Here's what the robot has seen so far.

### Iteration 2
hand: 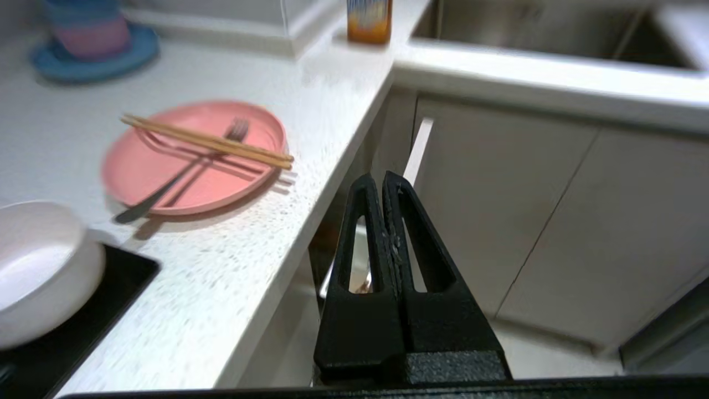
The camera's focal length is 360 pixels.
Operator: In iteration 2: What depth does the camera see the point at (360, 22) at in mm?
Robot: 611 millimeters

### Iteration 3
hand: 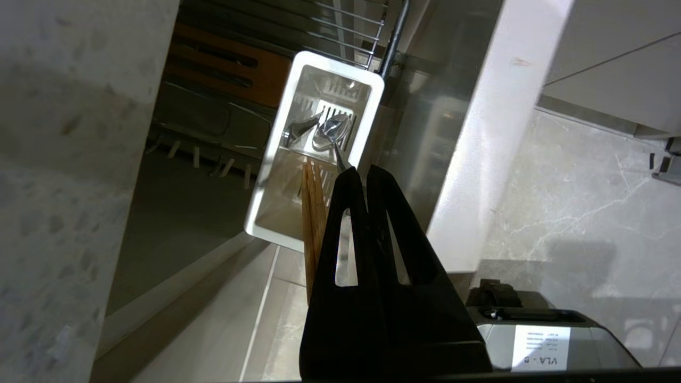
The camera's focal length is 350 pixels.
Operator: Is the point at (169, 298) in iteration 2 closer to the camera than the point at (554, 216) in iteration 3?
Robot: Yes
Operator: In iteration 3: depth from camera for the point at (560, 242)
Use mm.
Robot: 849 millimeters
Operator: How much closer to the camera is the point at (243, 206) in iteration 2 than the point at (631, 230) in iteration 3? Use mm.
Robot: 473 millimeters
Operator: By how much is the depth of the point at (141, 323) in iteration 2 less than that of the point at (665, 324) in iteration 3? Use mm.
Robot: 586 millimeters
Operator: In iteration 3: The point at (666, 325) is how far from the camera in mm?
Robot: 848 millimeters
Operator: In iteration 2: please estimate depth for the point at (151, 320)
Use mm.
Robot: 264 millimeters
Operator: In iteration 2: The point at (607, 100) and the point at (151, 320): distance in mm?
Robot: 682 millimeters
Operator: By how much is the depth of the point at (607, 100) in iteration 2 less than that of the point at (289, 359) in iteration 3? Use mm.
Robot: 354 millimeters
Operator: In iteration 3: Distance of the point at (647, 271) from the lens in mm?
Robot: 834 millimeters
